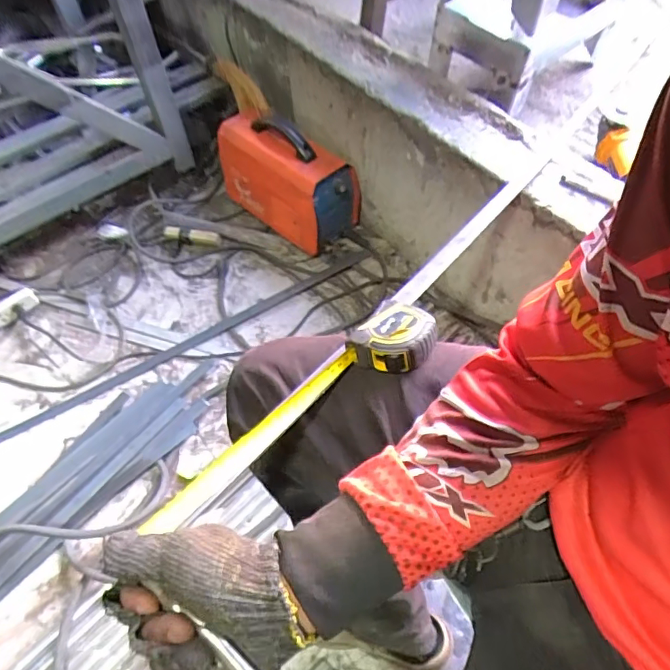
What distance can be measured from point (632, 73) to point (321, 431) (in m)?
1.169

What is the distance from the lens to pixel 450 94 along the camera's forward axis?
3.157 ft

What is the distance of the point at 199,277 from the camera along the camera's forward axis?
1.168 meters

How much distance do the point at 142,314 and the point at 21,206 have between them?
395 millimetres

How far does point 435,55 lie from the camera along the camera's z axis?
103.4 centimetres

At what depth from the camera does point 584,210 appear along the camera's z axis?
743 mm

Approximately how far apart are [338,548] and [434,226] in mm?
811

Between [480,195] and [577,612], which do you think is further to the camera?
[480,195]

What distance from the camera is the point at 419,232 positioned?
1059 millimetres

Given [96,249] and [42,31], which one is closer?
[96,249]

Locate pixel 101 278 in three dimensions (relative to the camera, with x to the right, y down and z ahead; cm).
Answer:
(-54.7, -13.3, 117.7)

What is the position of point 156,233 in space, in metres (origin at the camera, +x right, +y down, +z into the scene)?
(-0.449, -0.255, 1.263)

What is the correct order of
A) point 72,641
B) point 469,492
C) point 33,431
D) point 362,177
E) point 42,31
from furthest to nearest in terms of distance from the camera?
point 42,31 > point 362,177 > point 33,431 > point 72,641 > point 469,492

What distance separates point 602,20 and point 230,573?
4.115 ft

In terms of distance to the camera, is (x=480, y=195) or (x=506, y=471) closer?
(x=506, y=471)

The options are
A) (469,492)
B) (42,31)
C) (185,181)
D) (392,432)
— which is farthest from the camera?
(42,31)

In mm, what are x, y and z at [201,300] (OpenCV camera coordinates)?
(-302, -78, 1136)

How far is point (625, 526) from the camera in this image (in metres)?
0.286

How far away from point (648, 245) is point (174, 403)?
2.930ft

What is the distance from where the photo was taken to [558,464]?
1.101 ft

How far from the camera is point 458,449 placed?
32.5 cm

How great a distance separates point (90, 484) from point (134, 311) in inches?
15.25

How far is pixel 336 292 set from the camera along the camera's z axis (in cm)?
112.9
